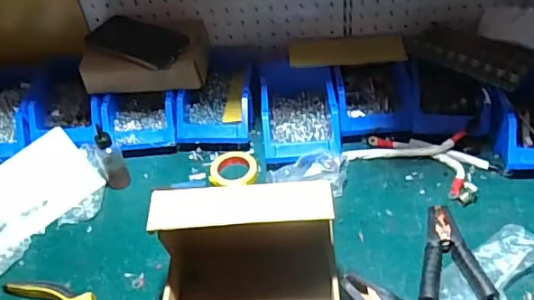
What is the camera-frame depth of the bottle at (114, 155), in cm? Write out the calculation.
Edge pixels: (98, 124), (117, 189)
Real span across the view ≈ 10.0 cm
Span in pixels = sqrt((117 - 98)^2 + (189 - 124)^2) = 68 px
Focal length ≈ 540 px
Depth = focal length * real span / span in pixels = 540 * 10.0 / 68 = 79.4 cm
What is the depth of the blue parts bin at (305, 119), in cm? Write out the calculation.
Edge pixels: (282, 62), (282, 164)
Real span across the view ≈ 16.1 cm
Span in pixels = 164 - 62 = 102 px
Depth = focal length * real span / span in pixels = 540 * 16.1 / 102 = 85.2 cm
